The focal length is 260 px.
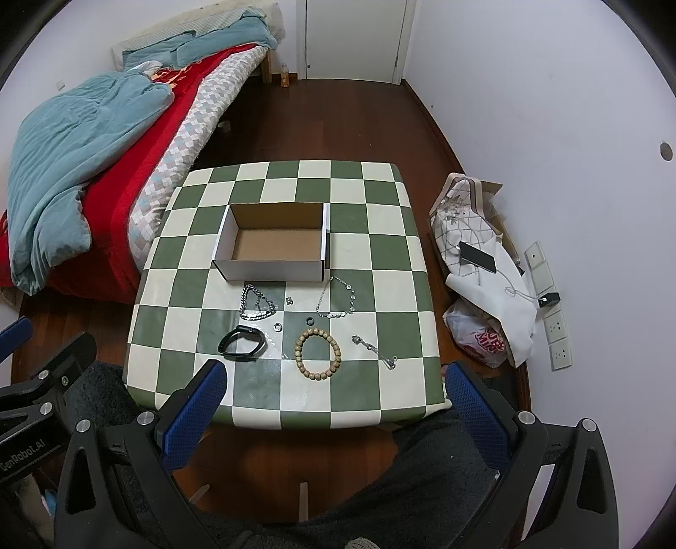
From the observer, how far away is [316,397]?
1.220ft

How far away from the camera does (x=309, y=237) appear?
1.607ft

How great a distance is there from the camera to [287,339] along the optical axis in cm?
40.8

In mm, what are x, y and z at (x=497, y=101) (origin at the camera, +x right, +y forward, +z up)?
(707, 760, 819)

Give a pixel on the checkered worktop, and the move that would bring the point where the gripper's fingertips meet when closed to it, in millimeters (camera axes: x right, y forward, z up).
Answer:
(372,292), offset (62, 322, 28)

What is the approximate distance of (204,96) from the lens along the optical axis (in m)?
0.760

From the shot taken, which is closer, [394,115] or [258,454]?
[258,454]

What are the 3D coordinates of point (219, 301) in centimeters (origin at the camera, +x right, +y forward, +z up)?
(-20.6, 42.8, -2.5)

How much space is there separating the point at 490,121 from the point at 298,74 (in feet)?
5.874

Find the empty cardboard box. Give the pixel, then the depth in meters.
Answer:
(273, 243), 0.482 meters

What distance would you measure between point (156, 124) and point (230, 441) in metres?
1.117

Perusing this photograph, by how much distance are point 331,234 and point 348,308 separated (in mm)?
154

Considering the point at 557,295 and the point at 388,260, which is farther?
the point at 557,295

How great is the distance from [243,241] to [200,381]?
1.421 ft

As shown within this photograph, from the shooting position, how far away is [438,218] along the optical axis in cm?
85.4

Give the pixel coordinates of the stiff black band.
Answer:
[242, 343]

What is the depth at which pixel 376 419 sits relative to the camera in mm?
362

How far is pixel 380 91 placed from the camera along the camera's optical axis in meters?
1.745

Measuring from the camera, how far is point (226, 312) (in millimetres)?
420

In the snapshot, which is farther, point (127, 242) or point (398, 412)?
point (127, 242)
